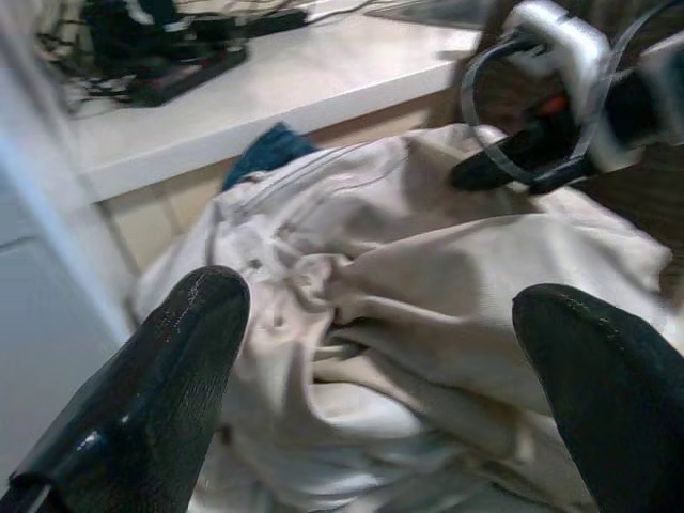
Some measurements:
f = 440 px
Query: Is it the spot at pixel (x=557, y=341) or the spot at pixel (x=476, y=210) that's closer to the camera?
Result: spot at pixel (x=557, y=341)
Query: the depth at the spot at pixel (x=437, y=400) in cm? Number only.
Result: 21.7
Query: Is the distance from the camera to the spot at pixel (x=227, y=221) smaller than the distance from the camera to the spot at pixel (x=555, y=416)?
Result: no
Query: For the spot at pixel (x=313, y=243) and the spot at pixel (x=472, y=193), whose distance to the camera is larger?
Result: spot at pixel (x=313, y=243)
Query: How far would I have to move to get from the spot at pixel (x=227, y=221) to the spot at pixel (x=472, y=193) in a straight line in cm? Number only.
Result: 19.9
